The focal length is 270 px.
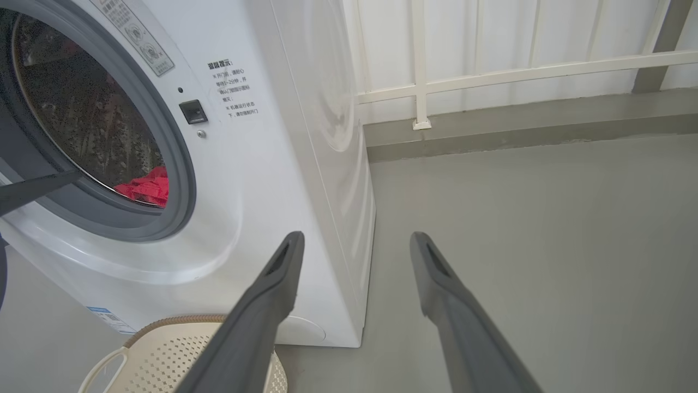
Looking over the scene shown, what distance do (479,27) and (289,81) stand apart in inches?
39.54

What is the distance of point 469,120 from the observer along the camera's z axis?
110.6 centimetres

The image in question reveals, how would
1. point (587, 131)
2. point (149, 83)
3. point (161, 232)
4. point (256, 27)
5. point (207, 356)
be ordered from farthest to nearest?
1. point (587, 131)
2. point (161, 232)
3. point (149, 83)
4. point (256, 27)
5. point (207, 356)

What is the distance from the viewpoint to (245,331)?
6.7 centimetres

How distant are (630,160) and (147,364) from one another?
4.472 feet

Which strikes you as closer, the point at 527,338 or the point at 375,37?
the point at 527,338

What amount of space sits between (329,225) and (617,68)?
1.243 meters

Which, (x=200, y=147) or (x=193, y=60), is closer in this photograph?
(x=193, y=60)

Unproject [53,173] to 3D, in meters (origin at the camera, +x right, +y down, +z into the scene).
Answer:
(-0.479, -0.074, 0.412)

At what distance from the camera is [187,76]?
243mm

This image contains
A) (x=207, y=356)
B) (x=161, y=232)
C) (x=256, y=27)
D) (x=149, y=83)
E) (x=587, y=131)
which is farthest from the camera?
(x=587, y=131)

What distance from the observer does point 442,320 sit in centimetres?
7.4

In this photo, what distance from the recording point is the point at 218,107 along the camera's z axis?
0.238 m

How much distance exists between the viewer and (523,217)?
0.703 meters

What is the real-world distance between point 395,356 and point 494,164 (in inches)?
30.14

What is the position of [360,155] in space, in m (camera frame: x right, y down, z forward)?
(0.028, -0.148, 0.616)

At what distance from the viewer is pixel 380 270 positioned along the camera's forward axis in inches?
26.30

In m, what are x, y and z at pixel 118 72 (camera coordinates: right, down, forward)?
(-0.220, -0.141, 0.247)

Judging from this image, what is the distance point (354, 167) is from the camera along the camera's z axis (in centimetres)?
53.9

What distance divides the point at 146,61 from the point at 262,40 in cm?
12.2

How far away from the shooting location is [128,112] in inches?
25.26

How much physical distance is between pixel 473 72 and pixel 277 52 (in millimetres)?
1056

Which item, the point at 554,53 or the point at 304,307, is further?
the point at 554,53
